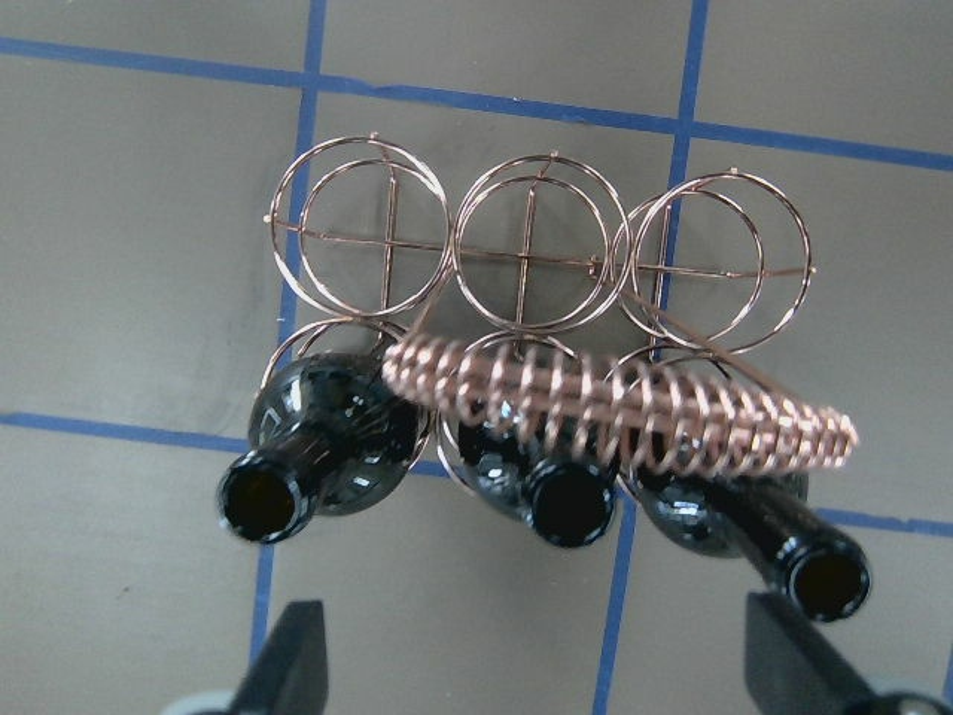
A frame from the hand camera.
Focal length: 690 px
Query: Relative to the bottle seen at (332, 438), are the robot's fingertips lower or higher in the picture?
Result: lower
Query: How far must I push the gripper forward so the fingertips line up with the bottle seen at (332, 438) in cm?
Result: 8.9
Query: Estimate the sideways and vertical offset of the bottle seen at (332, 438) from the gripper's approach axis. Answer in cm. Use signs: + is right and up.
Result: [-6.5, 2.2]
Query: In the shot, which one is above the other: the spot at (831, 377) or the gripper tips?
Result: the spot at (831, 377)
